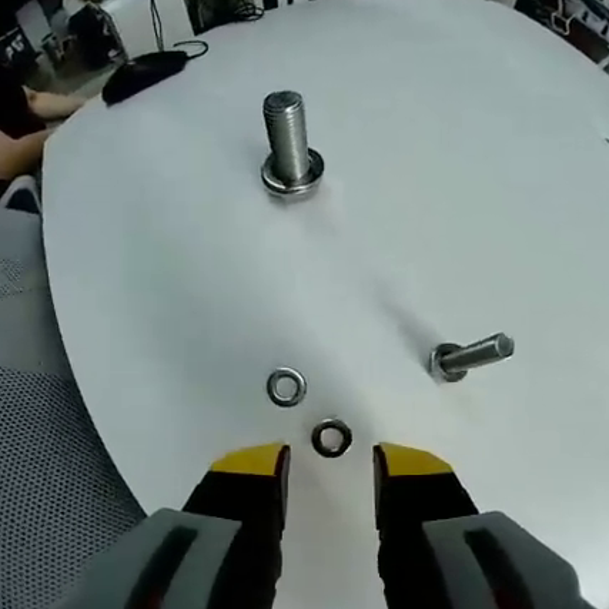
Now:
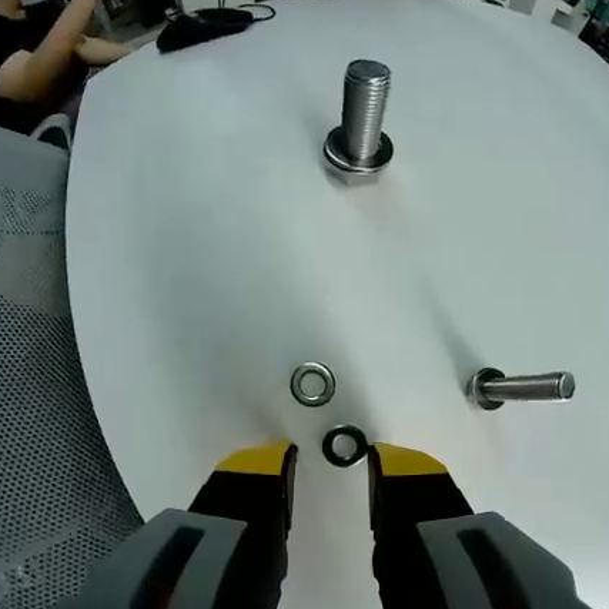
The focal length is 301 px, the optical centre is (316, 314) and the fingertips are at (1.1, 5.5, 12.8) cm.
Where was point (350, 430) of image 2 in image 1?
[335, 423]
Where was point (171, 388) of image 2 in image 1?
[165, 409]
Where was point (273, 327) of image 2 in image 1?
[243, 342]
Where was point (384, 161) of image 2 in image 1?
[318, 175]
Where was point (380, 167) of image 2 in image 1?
[314, 182]
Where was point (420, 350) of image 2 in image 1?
[378, 338]
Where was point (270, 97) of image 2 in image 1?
[209, 134]
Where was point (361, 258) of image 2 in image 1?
[310, 267]
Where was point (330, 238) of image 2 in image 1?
[279, 255]
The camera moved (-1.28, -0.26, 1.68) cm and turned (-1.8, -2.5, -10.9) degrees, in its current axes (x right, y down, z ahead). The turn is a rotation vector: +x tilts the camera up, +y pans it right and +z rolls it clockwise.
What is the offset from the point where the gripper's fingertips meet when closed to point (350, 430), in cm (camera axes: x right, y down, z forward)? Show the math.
Match in image 1: (335, 423)
Lens distortion: too large to triangulate
Depth by eye ≈ 12.6 cm
Right of the camera ≈ 1.5 cm
Down from the camera ≈ 5.1 cm
From the fingertips = (right, down, depth) − fingertips = (1.5, 5.1, 12.6) − (1.1, 5.5, 12.8) = (0.4, -0.4, -0.2) cm
Would closing now pinch that exact spot? yes
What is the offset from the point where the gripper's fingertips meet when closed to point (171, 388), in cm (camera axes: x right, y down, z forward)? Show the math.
Match in image 1: (165, 409)
Lens distortion: too large to triangulate
Depth by eye ≈ 13.3 cm
Right of the camera ≈ -7.1 cm
Down from the camera ≈ 3.7 cm
From the fingertips = (right, down, depth) − fingertips = (-7.1, 3.7, 13.3) − (1.1, 5.5, 12.8) = (-8.2, -1.8, 0.5) cm
Would closing now pinch that exact spot? no
